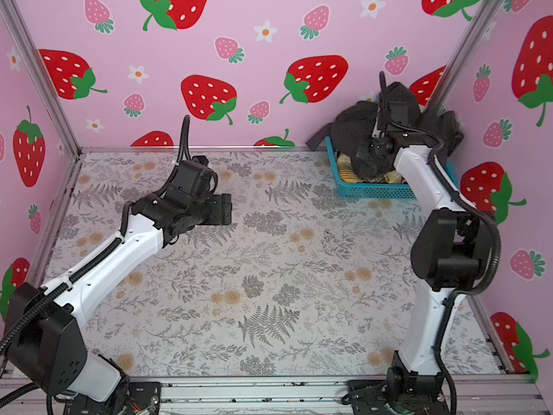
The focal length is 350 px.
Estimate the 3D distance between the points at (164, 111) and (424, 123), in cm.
83.0
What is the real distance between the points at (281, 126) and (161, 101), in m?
0.41
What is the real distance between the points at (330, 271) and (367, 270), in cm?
9.8
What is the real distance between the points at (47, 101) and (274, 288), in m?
0.86
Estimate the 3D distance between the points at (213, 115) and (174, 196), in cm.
59.4
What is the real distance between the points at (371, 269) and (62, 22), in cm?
105.0
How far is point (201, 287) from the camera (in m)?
0.92
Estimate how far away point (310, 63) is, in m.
1.03
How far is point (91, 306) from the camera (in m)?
0.47
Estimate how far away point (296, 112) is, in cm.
115.8
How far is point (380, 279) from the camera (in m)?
0.93
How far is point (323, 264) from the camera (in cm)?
95.9
